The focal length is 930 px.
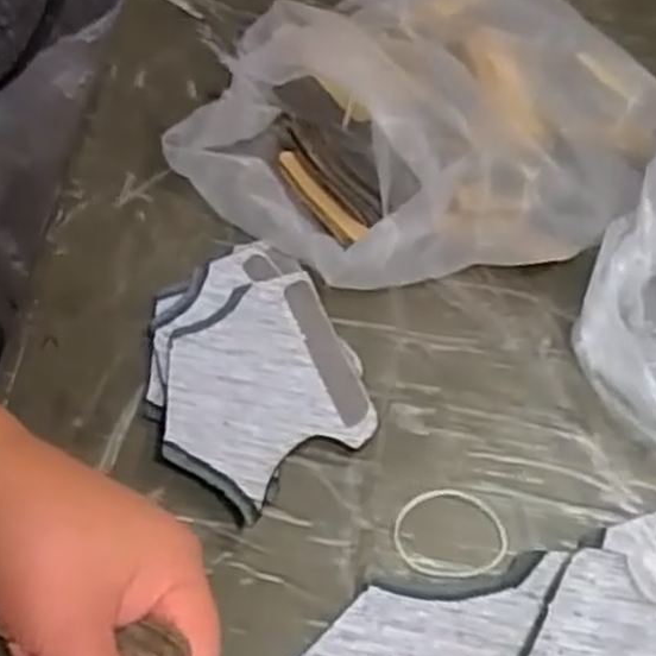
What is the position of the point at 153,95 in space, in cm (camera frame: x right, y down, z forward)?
(-11.5, -15.3, 59.3)

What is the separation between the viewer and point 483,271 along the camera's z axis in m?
0.547

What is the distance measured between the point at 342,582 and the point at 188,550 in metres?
0.101

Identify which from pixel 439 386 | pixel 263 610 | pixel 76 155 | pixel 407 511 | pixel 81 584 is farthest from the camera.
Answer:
pixel 76 155

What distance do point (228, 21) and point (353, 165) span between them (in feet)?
0.580

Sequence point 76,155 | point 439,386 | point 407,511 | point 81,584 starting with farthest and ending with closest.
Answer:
point 76,155 → point 439,386 → point 407,511 → point 81,584

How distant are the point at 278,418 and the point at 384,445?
5.6cm

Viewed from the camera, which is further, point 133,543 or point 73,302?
point 73,302

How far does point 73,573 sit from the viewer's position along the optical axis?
0.318 meters

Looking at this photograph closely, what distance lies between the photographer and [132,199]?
21.17 inches

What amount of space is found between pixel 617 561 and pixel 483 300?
0.532 feet

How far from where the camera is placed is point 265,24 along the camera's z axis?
57.5cm

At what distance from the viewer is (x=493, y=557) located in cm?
44.5

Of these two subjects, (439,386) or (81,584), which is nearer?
(81,584)

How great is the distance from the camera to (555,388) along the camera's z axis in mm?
514

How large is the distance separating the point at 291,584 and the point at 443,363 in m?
0.153

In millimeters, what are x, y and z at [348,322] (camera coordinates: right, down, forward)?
(11, -4, 516)

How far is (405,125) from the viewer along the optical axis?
1.678 feet

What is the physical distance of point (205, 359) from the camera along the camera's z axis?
472mm

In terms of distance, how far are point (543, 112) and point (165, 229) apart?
240mm

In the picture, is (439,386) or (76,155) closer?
(439,386)

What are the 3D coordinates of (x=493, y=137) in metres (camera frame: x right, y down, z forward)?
(0.094, -0.110, 0.532)

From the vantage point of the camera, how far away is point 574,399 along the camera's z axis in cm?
51.1
